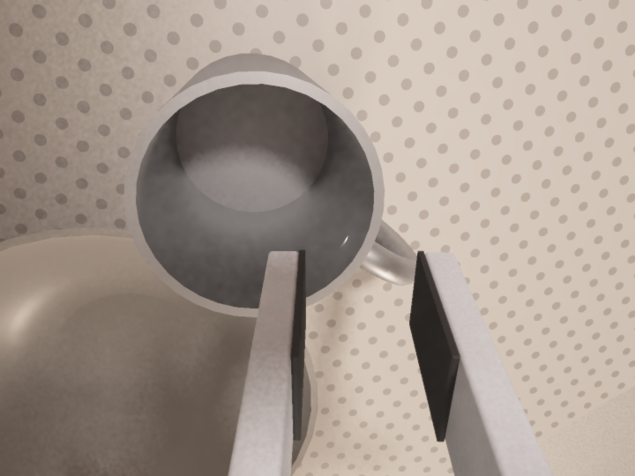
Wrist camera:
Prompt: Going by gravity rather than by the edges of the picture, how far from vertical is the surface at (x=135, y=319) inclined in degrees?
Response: About 90°.

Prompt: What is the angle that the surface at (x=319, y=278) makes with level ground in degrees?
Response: About 90°.

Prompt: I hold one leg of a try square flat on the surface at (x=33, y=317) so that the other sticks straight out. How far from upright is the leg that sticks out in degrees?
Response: About 33°.

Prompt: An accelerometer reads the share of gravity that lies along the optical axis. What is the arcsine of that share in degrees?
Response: About 66°.

